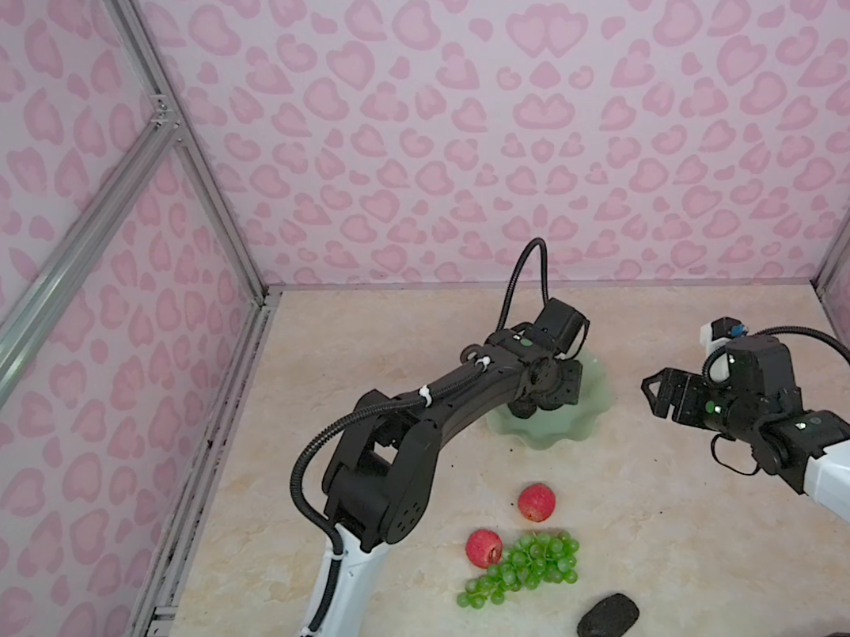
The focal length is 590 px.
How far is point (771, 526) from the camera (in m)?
0.908
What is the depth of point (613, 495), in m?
0.940
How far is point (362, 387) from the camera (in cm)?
108.3
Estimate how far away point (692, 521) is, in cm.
91.4
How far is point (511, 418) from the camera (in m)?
1.017
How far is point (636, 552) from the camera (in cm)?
88.0
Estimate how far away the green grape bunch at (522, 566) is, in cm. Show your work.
Endpoints: (464, 584), (579, 549)
Real span: about 16.9 cm
Span in pixels = sqrt((579 - 464)^2 + (584 - 549)^2) = 120 px
Distance from the camera = focal length * real span / span in pixels = 590 * 16.9 / 120 = 83.1 cm
